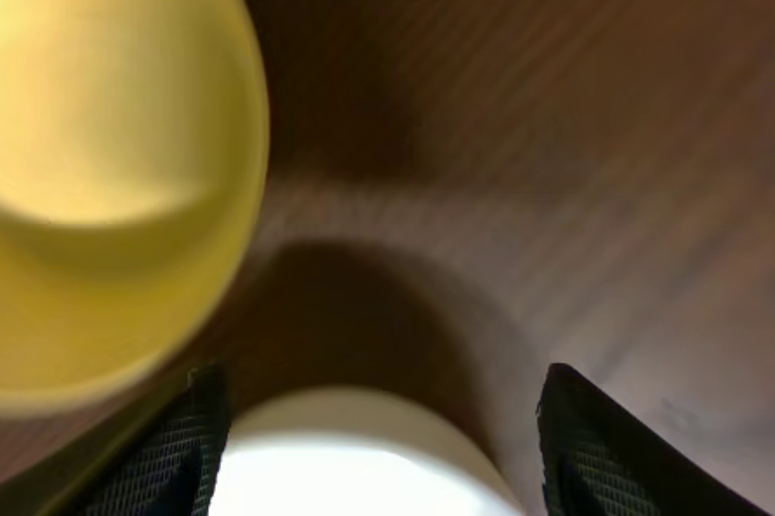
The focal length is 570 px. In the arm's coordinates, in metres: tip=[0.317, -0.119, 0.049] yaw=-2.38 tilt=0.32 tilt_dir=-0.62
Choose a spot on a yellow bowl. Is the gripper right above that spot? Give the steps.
Yellow bowl: pixel (47, 87)
Where the gripper would land: (391, 303)
Error right in the picture: about -0.095 m
Error up in the picture: about 0.058 m
Picture right, in the arm's axes = (cos(yaw), sin(yaw)) = (cos(-2.38), sin(-2.38)) = (-0.724, -0.690)
Picture up, in the arm's axes = (-sin(yaw), cos(yaw)) = (0.690, -0.724)
Move = error right * picture right + error up * picture up = -0.095 * (-0.724, -0.690) + 0.058 * (0.690, -0.724) = (0.109, 0.024) m
Goal = tip + move = (0.317, -0.119) + (0.109, 0.024) = (0.426, -0.095) m
Distance to move = sqrt(0.109^2 + 0.024^2) = 0.112 m
Lined up (within 0.02 m)? 0.112 >= 0.02, so no
